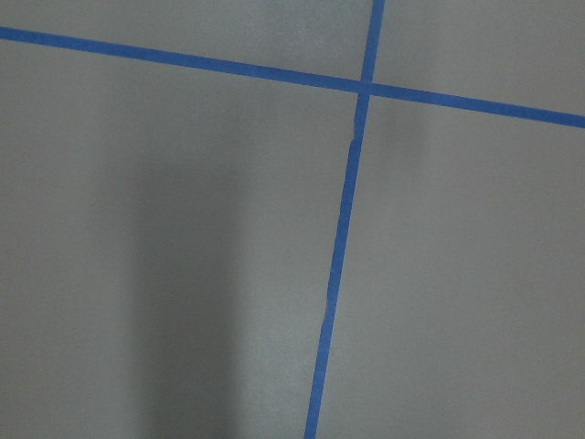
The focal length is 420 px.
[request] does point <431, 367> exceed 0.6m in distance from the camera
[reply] No
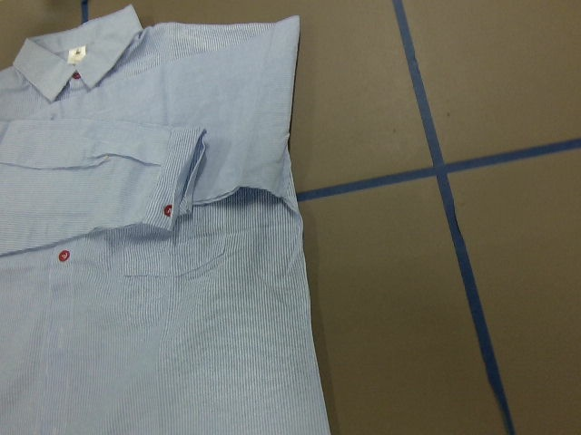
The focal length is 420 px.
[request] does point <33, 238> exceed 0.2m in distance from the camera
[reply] Yes
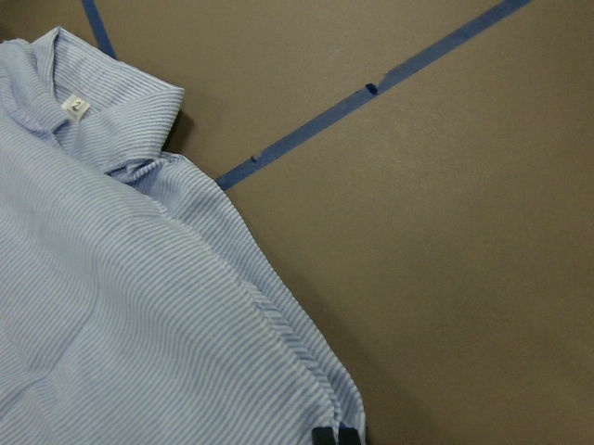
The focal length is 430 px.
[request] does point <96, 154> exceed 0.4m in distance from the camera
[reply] No
